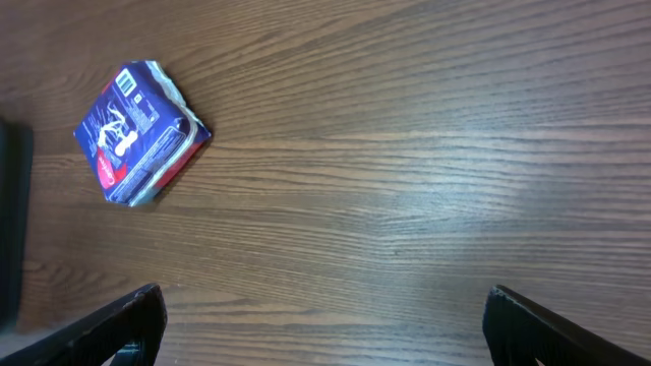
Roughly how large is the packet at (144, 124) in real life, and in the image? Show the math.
True size ≈ 12.9 cm
Endpoints: (95, 174), (178, 91)
Size in the image = √((178 - 95)² + (174 - 91)²) = 117 px
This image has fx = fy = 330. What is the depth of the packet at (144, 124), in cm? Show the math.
Distance from the camera = focal length × true size / size in the image = 330 × 12.9 / 117 = 36.4 cm
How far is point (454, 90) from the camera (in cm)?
27.8
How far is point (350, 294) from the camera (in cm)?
29.6
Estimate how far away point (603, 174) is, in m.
0.232
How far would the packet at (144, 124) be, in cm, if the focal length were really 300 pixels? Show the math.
Distance from the camera = focal length × true size / size in the image = 300 × 12.9 / 117 = 33.1 cm
